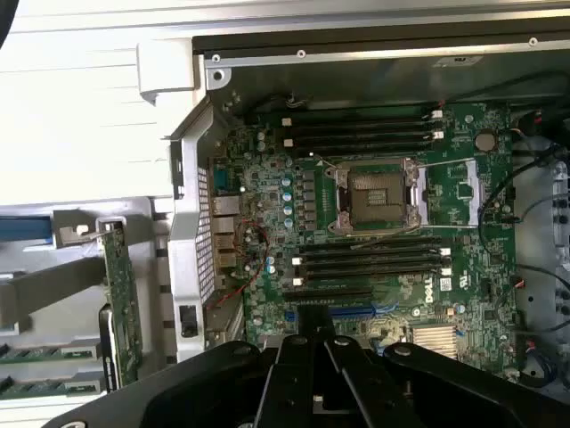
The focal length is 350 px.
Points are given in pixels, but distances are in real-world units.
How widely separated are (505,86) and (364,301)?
0.24 metres

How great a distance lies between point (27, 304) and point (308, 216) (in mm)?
249

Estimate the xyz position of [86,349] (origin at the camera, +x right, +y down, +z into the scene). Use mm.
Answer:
(-203, 134, 356)

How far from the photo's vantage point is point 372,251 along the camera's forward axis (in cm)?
36.1

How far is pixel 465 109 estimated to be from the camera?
1.176 feet

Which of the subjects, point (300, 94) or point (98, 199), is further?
point (98, 199)

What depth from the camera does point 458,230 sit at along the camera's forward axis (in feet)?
1.20

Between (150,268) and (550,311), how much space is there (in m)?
0.43

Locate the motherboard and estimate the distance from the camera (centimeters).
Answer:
(356, 223), 36.1 centimeters

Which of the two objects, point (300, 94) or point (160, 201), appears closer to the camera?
point (300, 94)

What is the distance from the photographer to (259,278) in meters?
0.37

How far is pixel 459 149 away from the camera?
361mm

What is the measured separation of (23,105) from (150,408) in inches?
16.58

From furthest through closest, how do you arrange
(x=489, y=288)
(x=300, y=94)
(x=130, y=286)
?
(x=489, y=288), (x=130, y=286), (x=300, y=94)

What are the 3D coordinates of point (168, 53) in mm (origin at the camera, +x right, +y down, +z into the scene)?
(-68, -97, 205)

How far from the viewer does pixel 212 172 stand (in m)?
0.34

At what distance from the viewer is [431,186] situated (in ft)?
1.19

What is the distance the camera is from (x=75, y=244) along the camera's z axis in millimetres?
362
